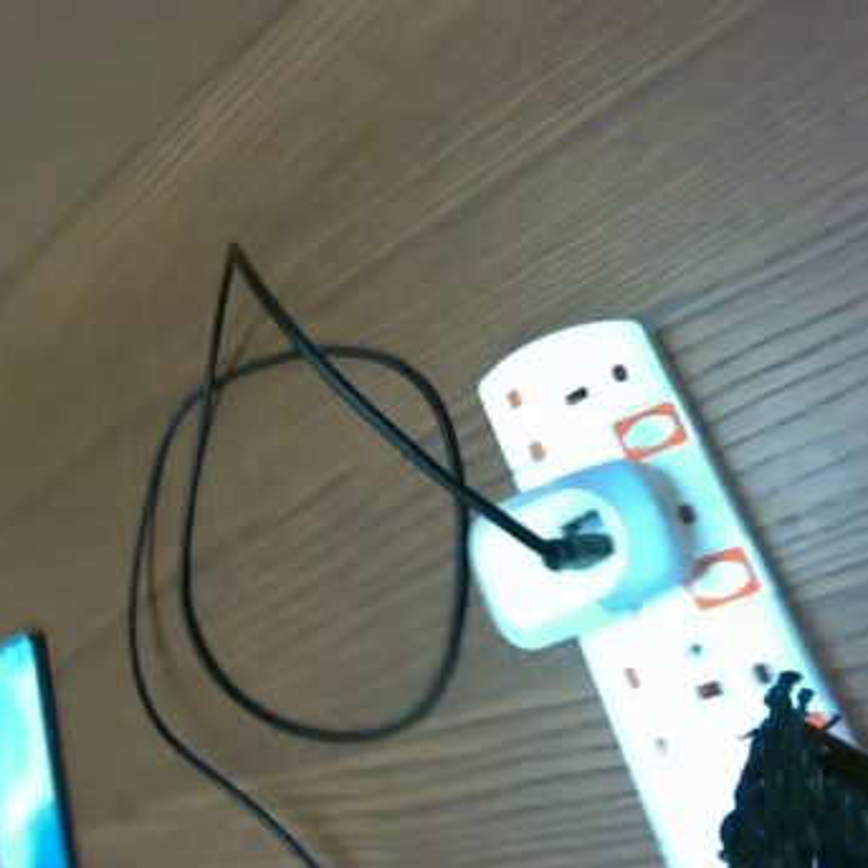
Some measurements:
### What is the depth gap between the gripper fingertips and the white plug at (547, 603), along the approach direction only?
151 millimeters

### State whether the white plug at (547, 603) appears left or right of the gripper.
Right

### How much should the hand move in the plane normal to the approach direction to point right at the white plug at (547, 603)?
Right: 62 millimeters / down: 84 millimeters

